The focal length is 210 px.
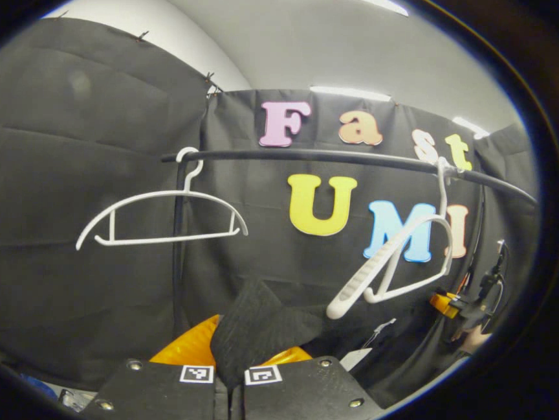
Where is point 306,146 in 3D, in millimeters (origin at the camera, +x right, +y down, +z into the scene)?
(166, -395, 1094)

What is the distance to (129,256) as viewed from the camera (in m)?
0.700

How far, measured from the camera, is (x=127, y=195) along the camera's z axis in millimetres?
672

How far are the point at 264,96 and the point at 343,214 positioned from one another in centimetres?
94.6

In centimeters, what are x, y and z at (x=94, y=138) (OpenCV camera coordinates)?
(-66.5, -31.9, 49.4)

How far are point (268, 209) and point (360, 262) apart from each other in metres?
0.548

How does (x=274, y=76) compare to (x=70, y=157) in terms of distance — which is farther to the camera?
(x=274, y=76)

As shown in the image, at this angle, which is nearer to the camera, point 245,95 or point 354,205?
point 354,205

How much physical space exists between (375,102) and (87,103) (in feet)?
5.040

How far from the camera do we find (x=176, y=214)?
1.251ft

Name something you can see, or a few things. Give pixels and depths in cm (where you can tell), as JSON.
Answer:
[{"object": "black garment", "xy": [261, 327]}, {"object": "tilted hanger", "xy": [400, 266]}, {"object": "bare hanger", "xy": [164, 217]}, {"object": "black rail", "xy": [332, 157], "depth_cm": 28.9}]

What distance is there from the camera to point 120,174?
2.073 feet

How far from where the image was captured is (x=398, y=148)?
100.0cm

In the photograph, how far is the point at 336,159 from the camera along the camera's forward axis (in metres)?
0.289

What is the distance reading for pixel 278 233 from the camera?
1.002m

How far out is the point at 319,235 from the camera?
97.6cm

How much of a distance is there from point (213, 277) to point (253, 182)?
0.605 m

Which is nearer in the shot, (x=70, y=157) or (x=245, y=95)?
(x=70, y=157)
